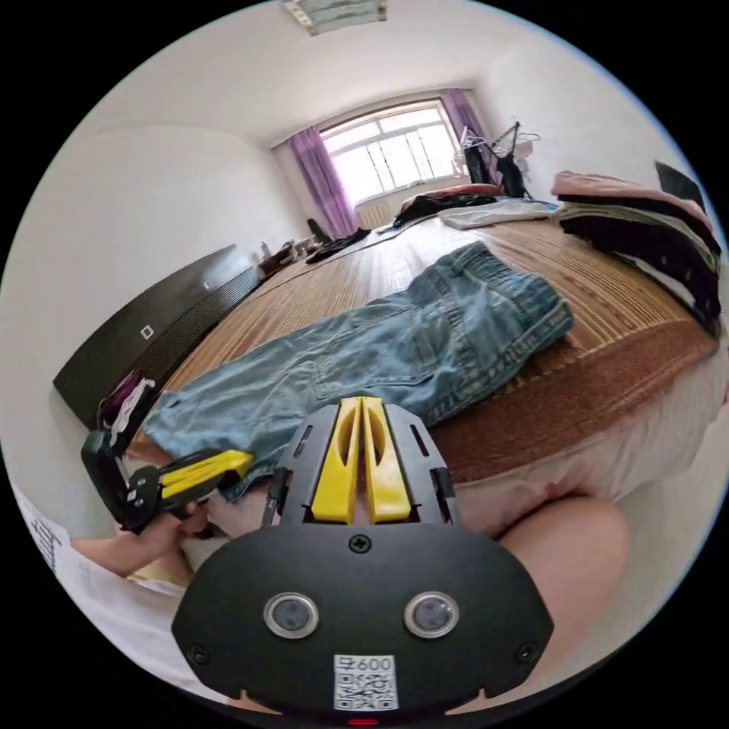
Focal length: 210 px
Estimate the distance between the camera and the point at 226,328. Tell me briefly.
Answer: About 1.31 m.
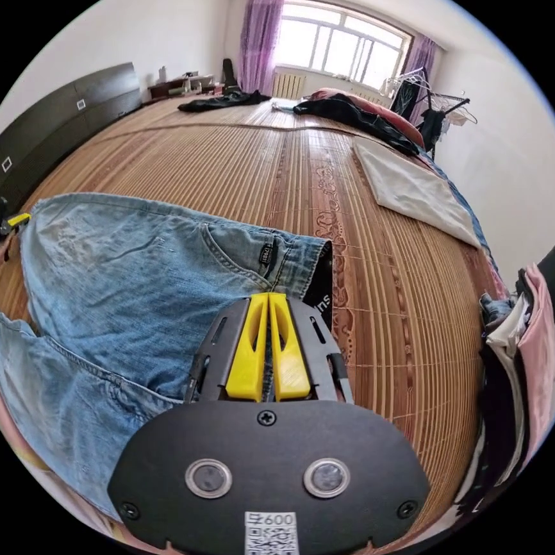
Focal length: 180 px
Estimate the distance between the camera and the point at 405,359. Tell me briefly.
Answer: About 0.25 m.
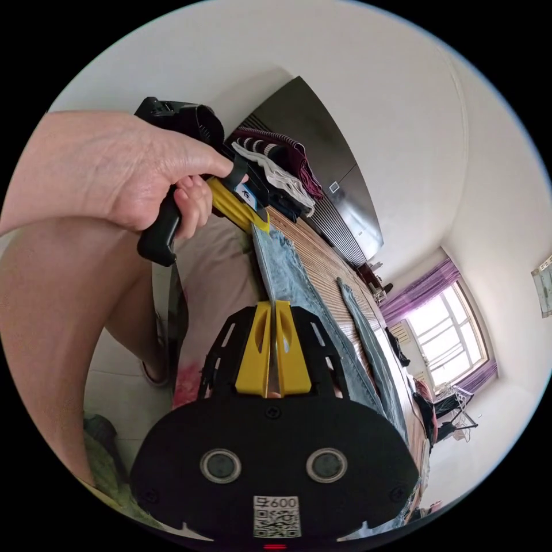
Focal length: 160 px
Estimate the distance between the camera and the point at 365,307. Tell me briefly.
Answer: About 1.11 m.
